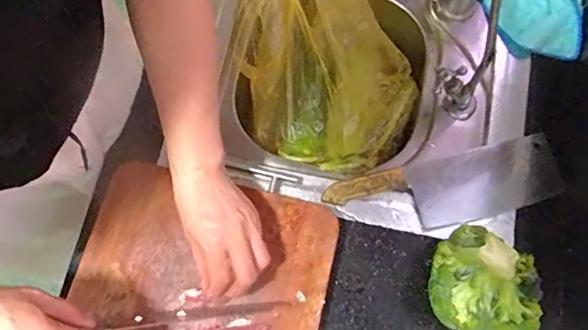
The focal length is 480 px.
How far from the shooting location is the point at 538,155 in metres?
0.57

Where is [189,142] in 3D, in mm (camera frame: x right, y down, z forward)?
(-101, -22, 462)

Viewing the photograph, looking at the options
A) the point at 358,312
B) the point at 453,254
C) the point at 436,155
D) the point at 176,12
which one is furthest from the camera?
the point at 436,155

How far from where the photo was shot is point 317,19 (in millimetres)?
598

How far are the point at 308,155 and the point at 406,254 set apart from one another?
172mm

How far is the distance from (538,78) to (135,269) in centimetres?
53.6

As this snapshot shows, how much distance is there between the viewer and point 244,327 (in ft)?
1.63

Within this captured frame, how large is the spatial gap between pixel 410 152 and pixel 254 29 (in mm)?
260

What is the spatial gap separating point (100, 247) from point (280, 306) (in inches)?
8.23

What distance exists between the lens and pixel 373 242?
1.824 ft

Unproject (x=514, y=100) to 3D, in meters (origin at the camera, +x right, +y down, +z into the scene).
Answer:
(0.276, -0.081, 0.601)

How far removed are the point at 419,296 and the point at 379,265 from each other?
2.15 inches

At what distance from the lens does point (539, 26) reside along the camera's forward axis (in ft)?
2.01

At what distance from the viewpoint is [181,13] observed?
1.308ft

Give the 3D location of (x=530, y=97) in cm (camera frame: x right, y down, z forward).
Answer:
(29.5, -8.5, 59.8)

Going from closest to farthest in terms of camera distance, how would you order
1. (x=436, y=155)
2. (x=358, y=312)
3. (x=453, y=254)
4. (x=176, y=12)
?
(x=176, y=12)
(x=453, y=254)
(x=358, y=312)
(x=436, y=155)

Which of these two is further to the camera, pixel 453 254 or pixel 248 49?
pixel 248 49

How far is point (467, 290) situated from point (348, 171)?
0.648ft

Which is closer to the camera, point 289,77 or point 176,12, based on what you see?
point 176,12

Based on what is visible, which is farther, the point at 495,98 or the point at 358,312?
the point at 495,98

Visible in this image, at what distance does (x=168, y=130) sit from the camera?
0.46 m

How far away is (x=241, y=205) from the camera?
47.1 cm

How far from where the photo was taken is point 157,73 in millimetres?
438
